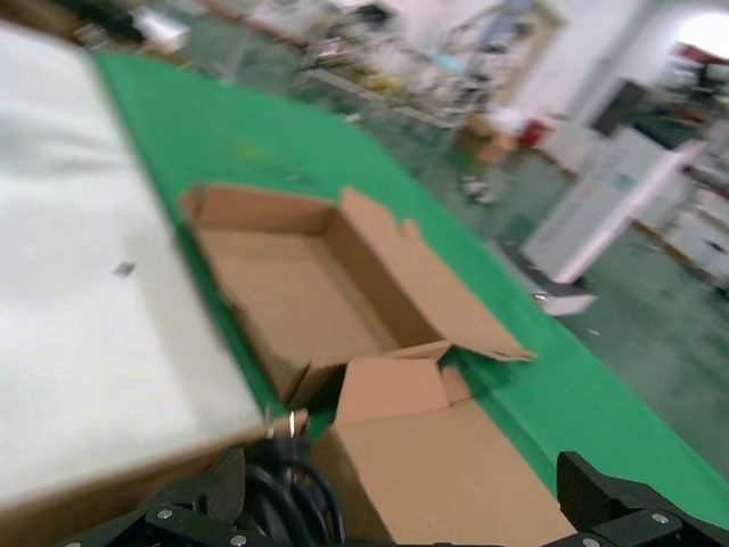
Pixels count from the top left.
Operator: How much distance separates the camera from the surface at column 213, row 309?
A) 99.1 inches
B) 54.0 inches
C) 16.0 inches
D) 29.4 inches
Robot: C)
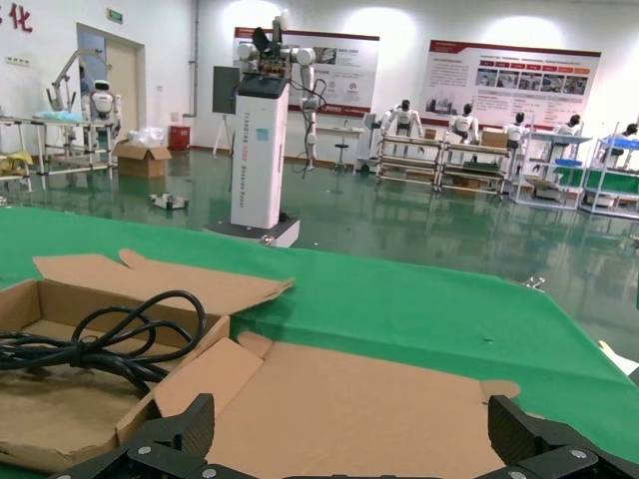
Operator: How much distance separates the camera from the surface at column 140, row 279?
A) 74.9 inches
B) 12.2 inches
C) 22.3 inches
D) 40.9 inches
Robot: C)
